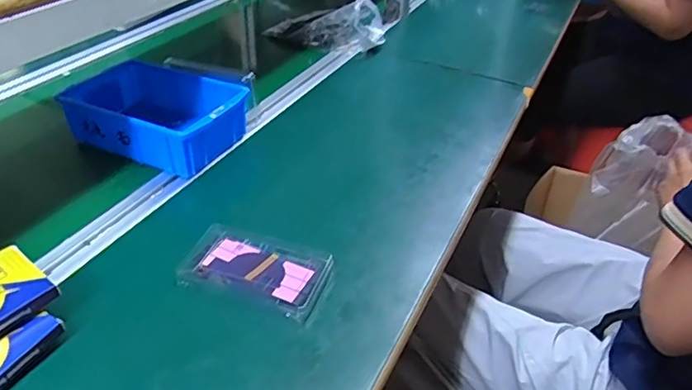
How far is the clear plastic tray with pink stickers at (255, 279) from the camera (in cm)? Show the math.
Opposite edges: (192, 248), (324, 291)
Actual span ≈ 12.9 cm
Span in pixels = sqrt((324 - 192)^2 + (291 - 248)^2) = 139 px
Focal length ≈ 550 px
Distance from the camera = focal length * actual span / span in pixels = 550 * 12.9 / 139 = 51.0 cm
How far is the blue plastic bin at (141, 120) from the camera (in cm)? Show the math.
Opposite edges: (55, 96), (246, 131)
Actual span ≈ 24.5 cm
Span in pixels = sqrt((246 - 55)^2 + (131 - 96)^2) = 194 px
Distance from the camera = focal length * actual span / span in pixels = 550 * 24.5 / 194 = 69.5 cm
